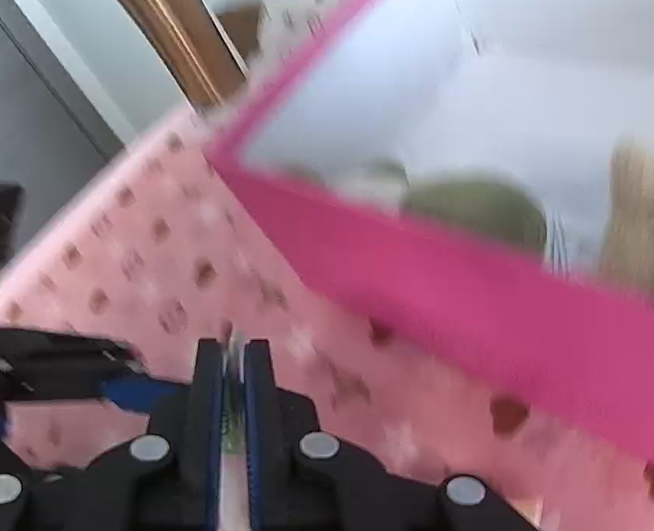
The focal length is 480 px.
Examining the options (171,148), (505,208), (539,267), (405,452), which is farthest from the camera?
(171,148)

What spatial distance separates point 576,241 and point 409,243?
0.119 metres

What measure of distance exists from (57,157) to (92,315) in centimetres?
118.1

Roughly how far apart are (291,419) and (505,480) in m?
0.123

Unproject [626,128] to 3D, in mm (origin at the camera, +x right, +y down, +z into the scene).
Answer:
(180, -74, 231)

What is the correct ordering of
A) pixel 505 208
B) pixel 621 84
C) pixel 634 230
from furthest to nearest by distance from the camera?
pixel 621 84, pixel 505 208, pixel 634 230

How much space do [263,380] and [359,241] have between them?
0.252 ft

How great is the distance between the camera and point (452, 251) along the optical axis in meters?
0.130

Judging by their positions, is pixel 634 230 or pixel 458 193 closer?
pixel 634 230

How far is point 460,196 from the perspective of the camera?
7.05 inches

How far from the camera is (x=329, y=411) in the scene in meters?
0.220

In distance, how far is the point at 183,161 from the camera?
0.417 meters

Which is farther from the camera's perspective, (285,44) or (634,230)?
(285,44)

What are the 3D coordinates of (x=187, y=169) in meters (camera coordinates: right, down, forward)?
(-0.122, -0.086, 0.405)

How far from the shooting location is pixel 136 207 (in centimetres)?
39.7

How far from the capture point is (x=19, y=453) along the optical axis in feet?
0.862

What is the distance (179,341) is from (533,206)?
0.699 feet

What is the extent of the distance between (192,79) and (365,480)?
0.454 meters

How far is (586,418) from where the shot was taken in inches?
6.28

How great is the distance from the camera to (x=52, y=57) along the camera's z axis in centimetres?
111.6

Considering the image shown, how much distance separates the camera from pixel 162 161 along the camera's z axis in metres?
0.432

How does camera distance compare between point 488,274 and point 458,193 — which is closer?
point 488,274

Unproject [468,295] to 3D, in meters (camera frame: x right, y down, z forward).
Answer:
(0.045, 0.010, 0.145)
